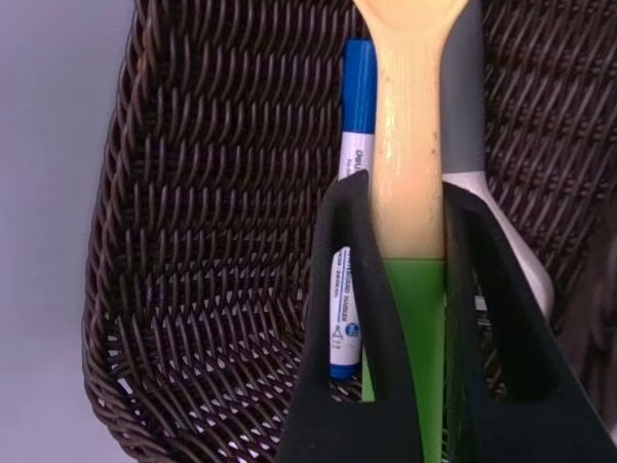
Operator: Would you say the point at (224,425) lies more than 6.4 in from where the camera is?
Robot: yes
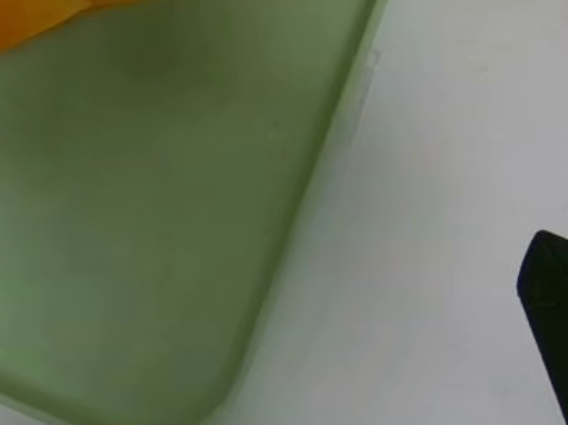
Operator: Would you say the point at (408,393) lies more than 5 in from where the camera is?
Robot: yes
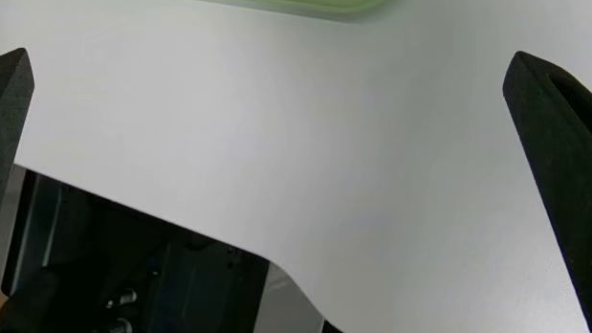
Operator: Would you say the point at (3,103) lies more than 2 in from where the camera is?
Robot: yes
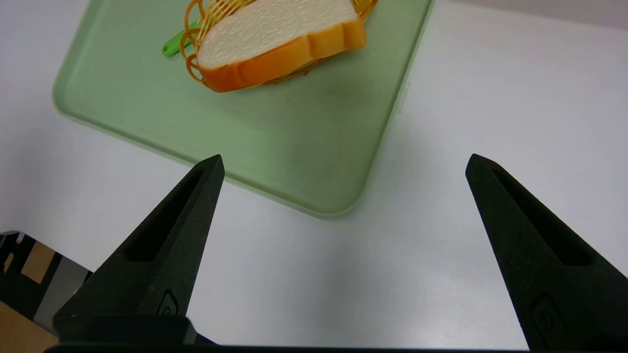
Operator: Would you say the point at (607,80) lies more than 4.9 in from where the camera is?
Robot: yes
